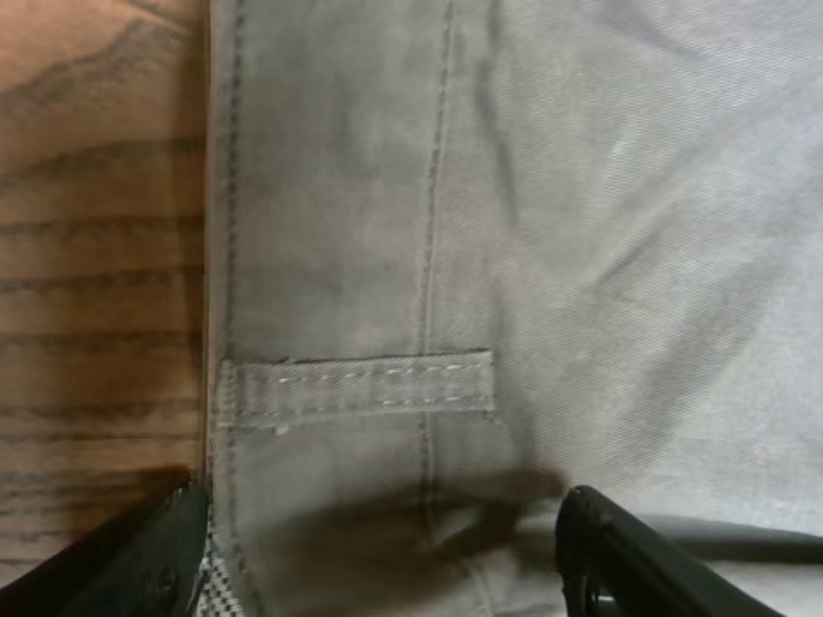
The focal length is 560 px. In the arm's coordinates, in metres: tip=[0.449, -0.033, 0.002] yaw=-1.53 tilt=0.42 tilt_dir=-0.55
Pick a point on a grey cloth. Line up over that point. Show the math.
Grey cloth: at (595, 189)
Where the gripper would land: (368, 485)
Gap right in the picture ~ 0.043 m
Gap up in the picture ~ 0.055 m
Picture right, in the arm's axes = (cos(yaw), sin(yaw)) = (cos(-1.53), sin(-1.53)) = (0.041, -0.999)
Picture up, in the arm's axes = (-sin(yaw), cos(yaw)) = (0.999, 0.041)
Move = gap right * picture right + gap up * picture up = 0.043 * (0.041, -0.999) + 0.055 * (0.999, 0.041) = (0.057, -0.041) m
Goal = tip + move = (0.449, -0.033) + (0.057, -0.041) = (0.506, -0.074) m
Length of the move = sqrt(0.057**2 + (-0.041)**2) = 0.070 m
Lined up already (within 0.02 m)? 0.070 >= 0.02, so no
